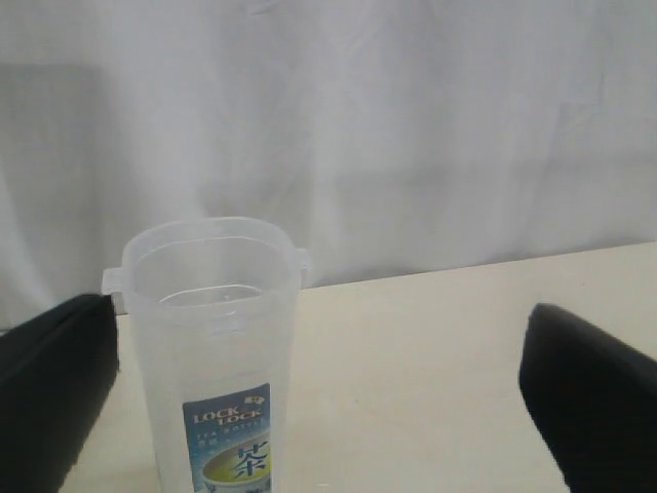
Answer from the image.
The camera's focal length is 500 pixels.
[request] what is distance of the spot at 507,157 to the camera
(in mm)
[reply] 520 millimetres
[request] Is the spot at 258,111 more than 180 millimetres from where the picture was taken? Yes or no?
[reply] yes
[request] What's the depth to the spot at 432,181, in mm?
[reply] 503 millimetres
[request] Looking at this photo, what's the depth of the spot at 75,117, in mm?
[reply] 366 millimetres
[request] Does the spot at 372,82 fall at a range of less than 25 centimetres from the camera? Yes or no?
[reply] no
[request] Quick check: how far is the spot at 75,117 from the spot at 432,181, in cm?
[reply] 31.9 centimetres
